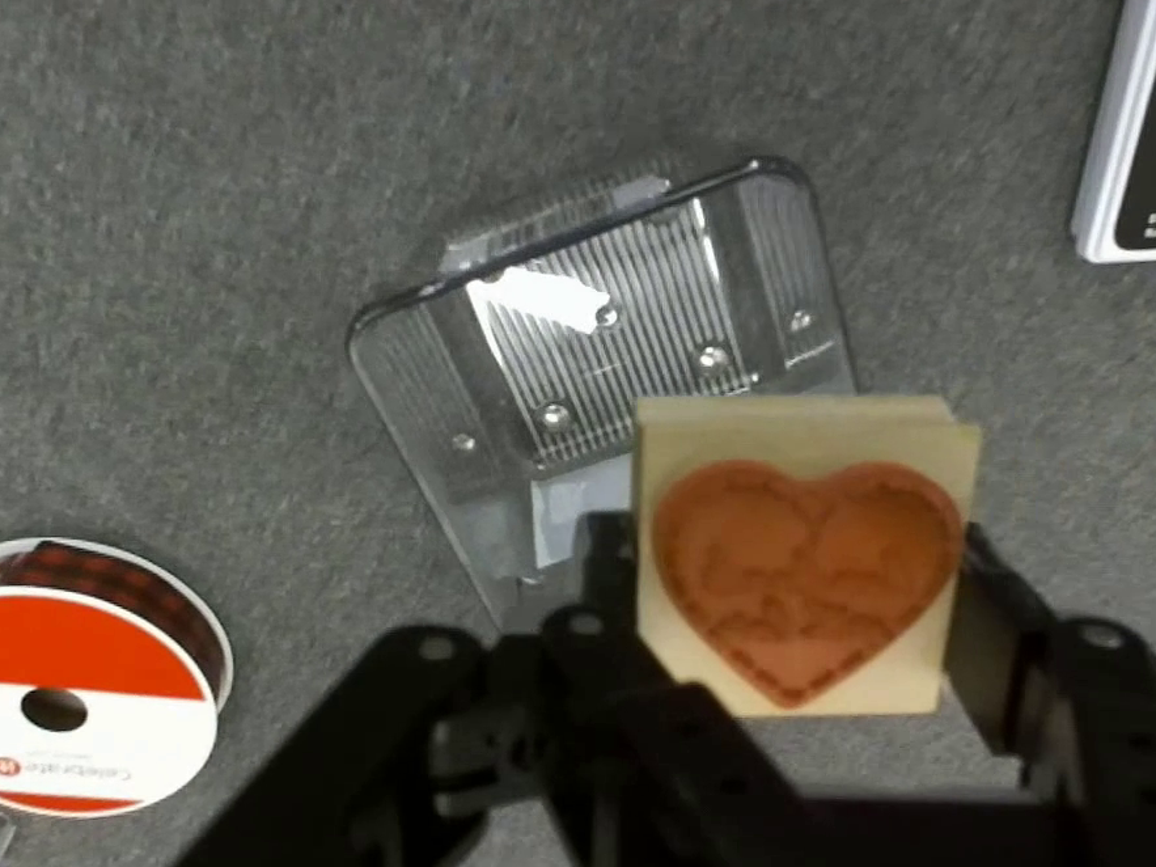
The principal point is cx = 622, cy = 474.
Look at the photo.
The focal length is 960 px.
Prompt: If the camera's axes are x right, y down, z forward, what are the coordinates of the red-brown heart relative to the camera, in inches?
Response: (1.1, 0.5, 5.6)

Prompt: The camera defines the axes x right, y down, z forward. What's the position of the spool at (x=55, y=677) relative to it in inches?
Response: (-7.1, 2.5, 12.1)

